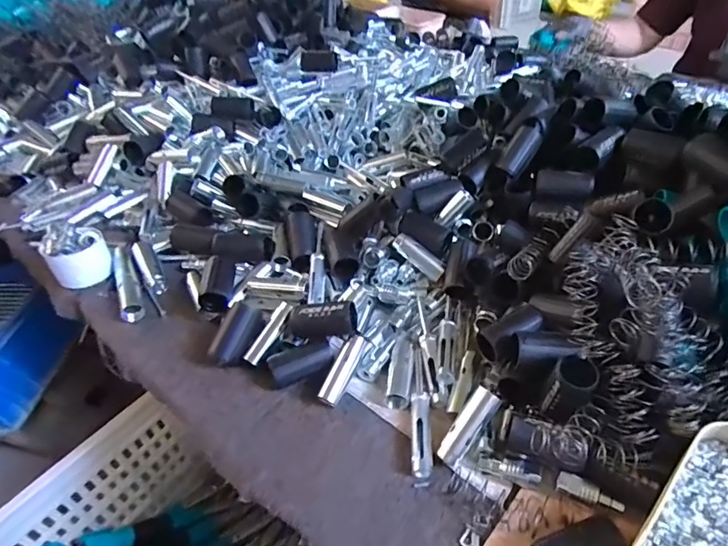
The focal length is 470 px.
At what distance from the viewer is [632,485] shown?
1.141 ft

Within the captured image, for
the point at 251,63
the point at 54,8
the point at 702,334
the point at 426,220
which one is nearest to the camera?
the point at 702,334

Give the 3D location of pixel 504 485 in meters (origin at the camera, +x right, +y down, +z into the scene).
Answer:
(0.120, 0.179, 0.385)

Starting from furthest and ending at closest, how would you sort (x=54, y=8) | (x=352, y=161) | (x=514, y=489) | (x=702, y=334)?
(x=54, y=8) → (x=352, y=161) → (x=514, y=489) → (x=702, y=334)

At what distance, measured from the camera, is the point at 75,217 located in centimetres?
71.6

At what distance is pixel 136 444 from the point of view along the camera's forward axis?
83.0cm

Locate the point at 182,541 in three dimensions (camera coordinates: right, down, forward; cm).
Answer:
(-30.9, 46.5, 84.4)

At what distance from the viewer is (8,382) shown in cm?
84.4

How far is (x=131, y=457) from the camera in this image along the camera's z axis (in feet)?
2.727

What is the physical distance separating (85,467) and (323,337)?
53.9cm

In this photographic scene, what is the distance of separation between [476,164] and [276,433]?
391mm

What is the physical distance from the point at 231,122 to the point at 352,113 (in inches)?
7.66

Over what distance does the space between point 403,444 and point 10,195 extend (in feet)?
2.464

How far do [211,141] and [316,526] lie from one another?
576 millimetres

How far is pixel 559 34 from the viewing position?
105.7cm

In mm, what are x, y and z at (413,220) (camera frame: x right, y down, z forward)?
(63, -64, 574)

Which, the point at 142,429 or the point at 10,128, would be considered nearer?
the point at 142,429

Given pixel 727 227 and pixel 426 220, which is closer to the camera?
pixel 727 227

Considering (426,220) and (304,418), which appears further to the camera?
(426,220)

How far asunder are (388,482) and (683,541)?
0.717ft

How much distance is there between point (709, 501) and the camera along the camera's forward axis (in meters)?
0.306

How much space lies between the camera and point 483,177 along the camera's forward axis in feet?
1.915

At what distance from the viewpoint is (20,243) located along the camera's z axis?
2.328ft
